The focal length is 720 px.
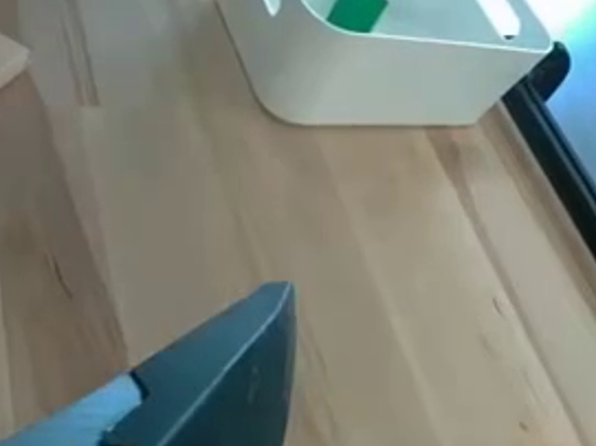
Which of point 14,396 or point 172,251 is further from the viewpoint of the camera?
point 172,251

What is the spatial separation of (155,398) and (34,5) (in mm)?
390

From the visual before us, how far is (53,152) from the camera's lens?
362 mm

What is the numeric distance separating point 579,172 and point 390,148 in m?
0.155

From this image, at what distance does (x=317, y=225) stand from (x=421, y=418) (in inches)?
4.61

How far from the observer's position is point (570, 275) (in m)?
0.461

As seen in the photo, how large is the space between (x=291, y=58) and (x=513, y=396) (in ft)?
0.733

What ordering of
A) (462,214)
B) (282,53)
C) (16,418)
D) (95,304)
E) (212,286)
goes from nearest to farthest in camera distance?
(16,418)
(95,304)
(212,286)
(282,53)
(462,214)

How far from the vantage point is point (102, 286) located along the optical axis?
0.331m

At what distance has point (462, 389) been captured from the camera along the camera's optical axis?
0.373m

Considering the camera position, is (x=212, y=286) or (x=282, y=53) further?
(x=282, y=53)

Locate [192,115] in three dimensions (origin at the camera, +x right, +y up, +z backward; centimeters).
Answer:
(-5.7, 6.1, -41.2)

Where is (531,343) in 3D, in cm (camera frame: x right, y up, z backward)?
(13.8, -7.1, -41.1)

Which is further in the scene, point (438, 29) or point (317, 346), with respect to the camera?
point (438, 29)

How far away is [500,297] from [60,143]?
257 mm

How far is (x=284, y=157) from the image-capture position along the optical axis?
1.383ft

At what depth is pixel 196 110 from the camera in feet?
1.365

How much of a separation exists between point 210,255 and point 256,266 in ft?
0.078

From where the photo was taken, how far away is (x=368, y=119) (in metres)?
0.458

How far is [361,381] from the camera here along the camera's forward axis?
35.3 cm

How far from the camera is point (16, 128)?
362 millimetres

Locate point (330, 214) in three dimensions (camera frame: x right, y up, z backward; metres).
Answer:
(0.020, 0.005, -0.409)

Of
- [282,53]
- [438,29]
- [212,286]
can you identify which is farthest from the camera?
[438,29]
